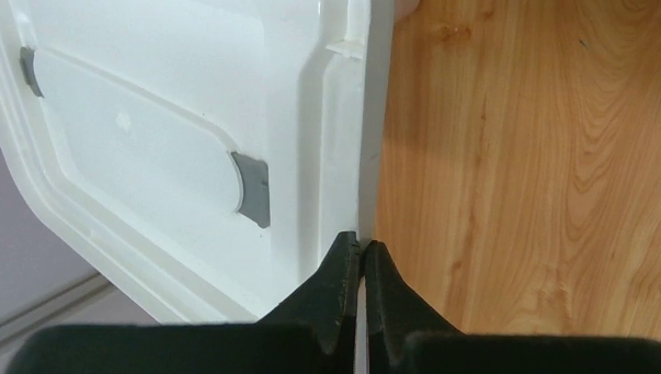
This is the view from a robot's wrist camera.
Could you work out the distance between pixel <141, 226> and pixel <604, 91> (cm)? Answer: 30.0
For this image, determine the depth of pixel <38, 88>. Measure in cm. Answer: 27.8
What distance separates pixel <607, 124> from pixel <545, 328> (cm)? Answer: 19.3
Compared with pixel <141, 226>, is pixel <607, 124> closer to the camera? Answer yes or no. Answer: no
depth check: pixel <476, 270> vs pixel <604, 91>, which is farther Answer: pixel <476, 270>
Let me know the depth of pixel <322, 63>. Measure in cm. Answer: 13.2
From the viewpoint of this shot, is pixel <545, 328> under 51 cm away? Answer yes or no. Answer: yes
